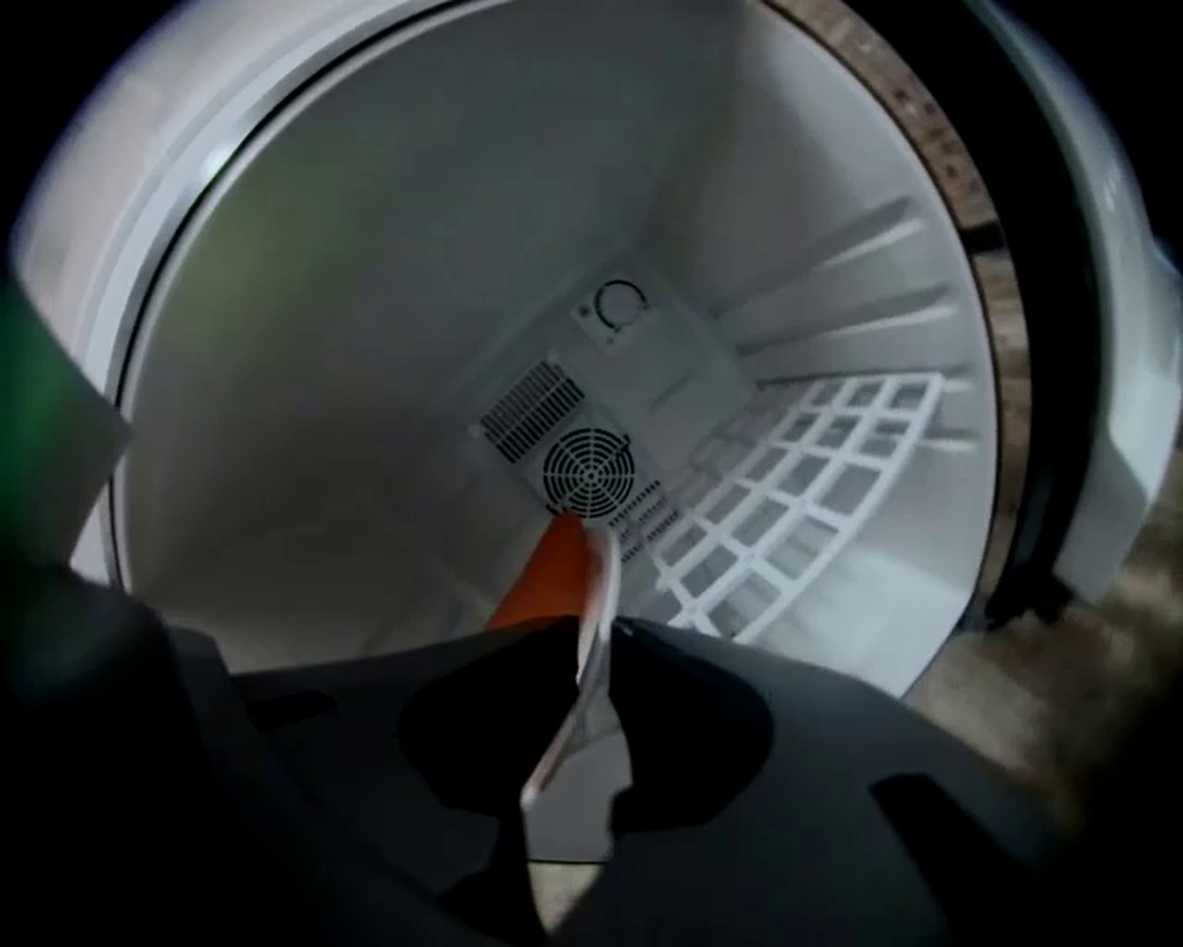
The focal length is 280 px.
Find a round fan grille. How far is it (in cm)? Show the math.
Position in the image: (590, 472)
Endpoints: (542, 472), (634, 472)
Apparent span = 634 - 542 = 92 px
True span ≈ 8.0 cm
Distance = focal length · true span / apparent span = 280 · 8.0 / 92 = 24.3 cm
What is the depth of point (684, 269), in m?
0.198
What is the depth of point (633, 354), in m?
0.230
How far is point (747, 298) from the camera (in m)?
0.173
